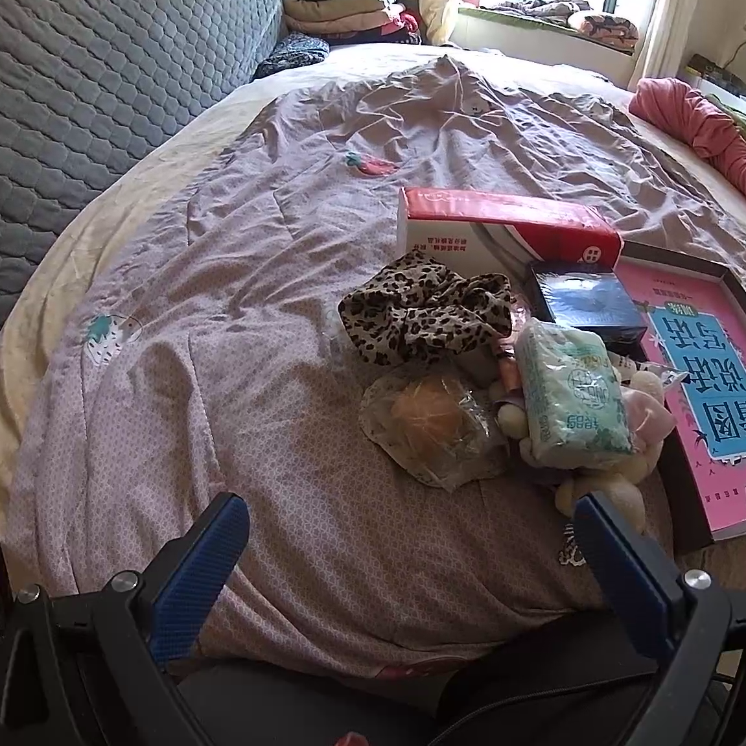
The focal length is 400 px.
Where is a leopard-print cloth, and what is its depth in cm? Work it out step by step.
Location: (416, 310)
Endpoints: (343, 324), (509, 284)
Size in the image = sqrt((509 - 343)^2 + (324 - 284)^2) = 171 px
Actual size: about 10.3 cm
Distance = focal length * actual size / size in the image = 400 * 10.3 / 171 = 24.1 cm
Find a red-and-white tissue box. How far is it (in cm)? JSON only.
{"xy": [470, 231], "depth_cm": 26.9}
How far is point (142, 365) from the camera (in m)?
0.254
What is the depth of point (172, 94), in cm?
55.7
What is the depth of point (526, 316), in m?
0.256
